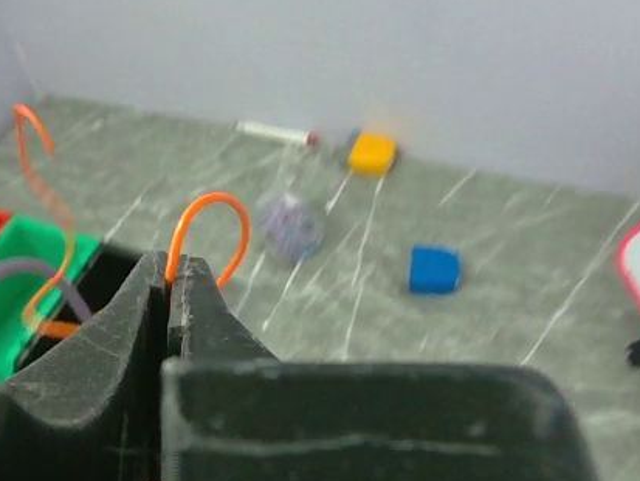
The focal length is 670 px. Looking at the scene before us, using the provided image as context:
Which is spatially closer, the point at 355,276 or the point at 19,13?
the point at 355,276

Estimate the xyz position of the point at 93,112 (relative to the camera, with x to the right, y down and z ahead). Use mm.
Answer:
(-320, -180, 905)

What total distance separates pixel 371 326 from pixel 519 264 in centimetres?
14.8

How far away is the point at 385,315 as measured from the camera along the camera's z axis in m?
0.635

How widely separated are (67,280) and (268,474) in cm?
60.2

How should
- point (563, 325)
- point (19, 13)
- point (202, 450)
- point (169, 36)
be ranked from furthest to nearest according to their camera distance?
point (19, 13), point (169, 36), point (563, 325), point (202, 450)

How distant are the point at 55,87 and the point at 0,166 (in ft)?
0.532

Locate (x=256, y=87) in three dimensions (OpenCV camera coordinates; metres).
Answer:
(-0.076, -0.179, 0.779)

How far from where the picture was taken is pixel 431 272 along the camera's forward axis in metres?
0.632

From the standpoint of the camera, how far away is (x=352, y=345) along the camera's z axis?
24.38 inches

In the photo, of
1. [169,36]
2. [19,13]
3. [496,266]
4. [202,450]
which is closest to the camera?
[202,450]

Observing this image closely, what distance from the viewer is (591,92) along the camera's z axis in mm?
626

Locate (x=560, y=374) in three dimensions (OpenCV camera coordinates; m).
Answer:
(0.186, 0.105, 0.583)

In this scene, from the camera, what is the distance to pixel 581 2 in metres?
0.568

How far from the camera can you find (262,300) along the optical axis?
66.3 centimetres

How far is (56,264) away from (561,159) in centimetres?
51.8

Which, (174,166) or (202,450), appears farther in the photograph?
(174,166)

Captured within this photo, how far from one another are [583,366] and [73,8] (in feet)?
2.257

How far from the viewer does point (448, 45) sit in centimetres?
64.5

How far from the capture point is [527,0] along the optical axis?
0.585 metres

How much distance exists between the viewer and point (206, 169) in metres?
0.794

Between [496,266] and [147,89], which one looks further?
[147,89]

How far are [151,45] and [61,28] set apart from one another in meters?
0.151
